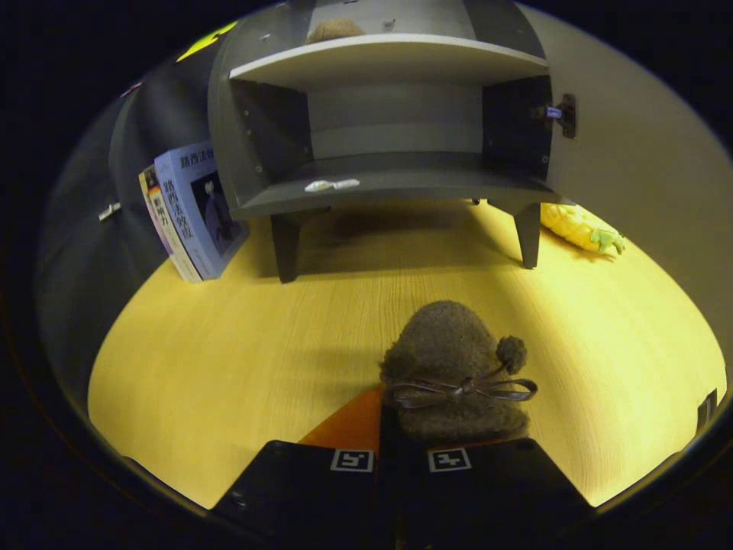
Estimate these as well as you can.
Between the spot at (531,324) and the spot at (292,174), the one that comes first in depth is the spot at (531,324).
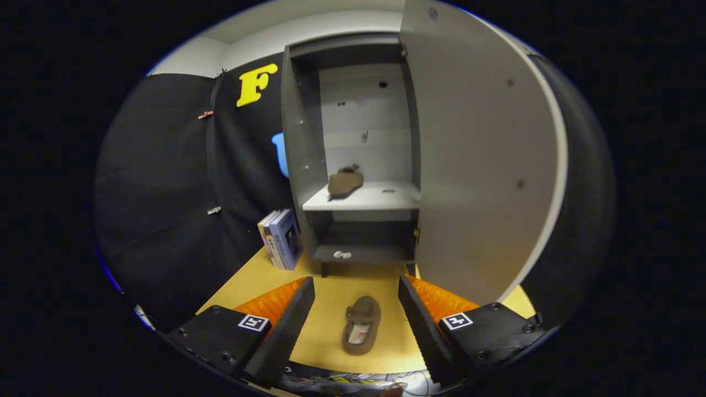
Between the books near (281,238) and the open cabinet near (298,138), the one that comes first in depth is the open cabinet.
